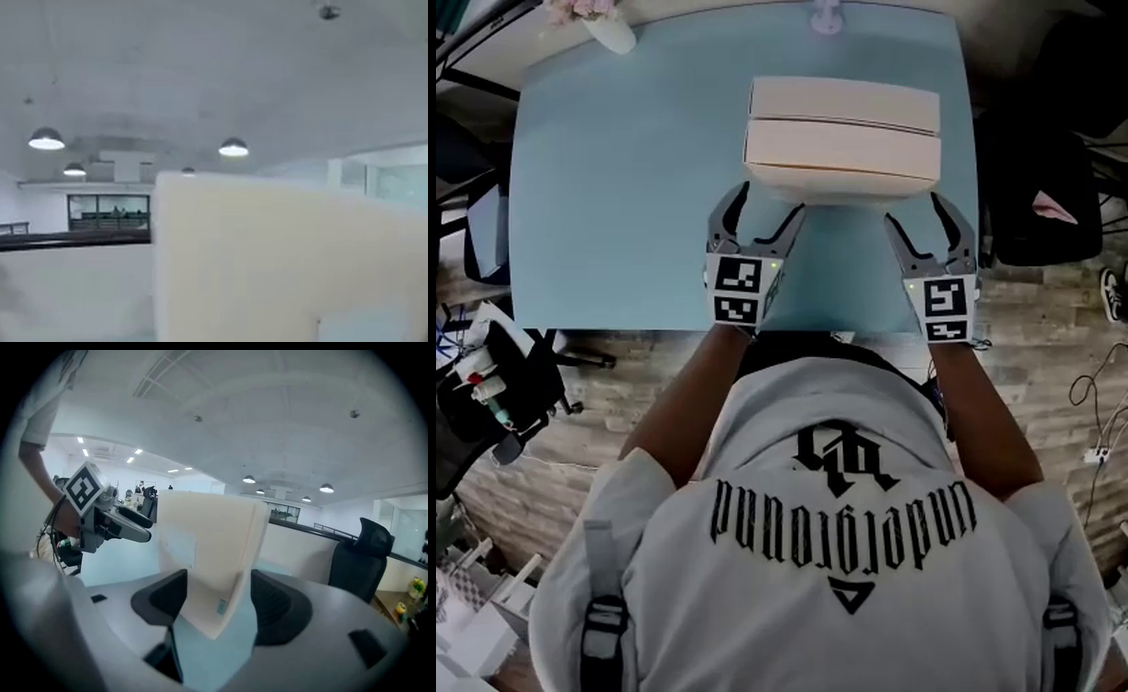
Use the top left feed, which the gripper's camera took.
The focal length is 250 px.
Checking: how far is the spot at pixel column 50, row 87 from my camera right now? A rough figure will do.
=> Roughly 13 feet
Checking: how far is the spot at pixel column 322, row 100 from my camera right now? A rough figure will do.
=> Roughly 13 feet
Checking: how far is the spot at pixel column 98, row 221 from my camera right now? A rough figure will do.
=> Roughly 21 feet
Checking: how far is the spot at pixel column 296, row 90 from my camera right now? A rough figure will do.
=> Roughly 15 feet
